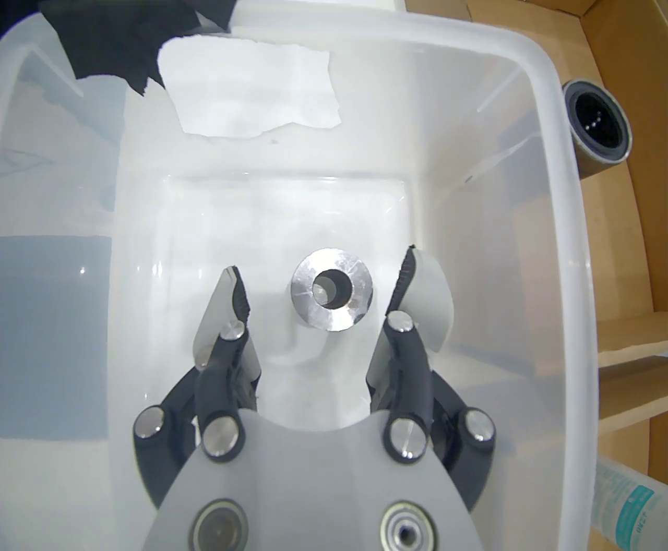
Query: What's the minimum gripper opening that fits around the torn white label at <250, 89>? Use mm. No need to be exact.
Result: 70mm
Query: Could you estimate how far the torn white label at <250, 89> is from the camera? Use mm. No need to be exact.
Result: 103mm
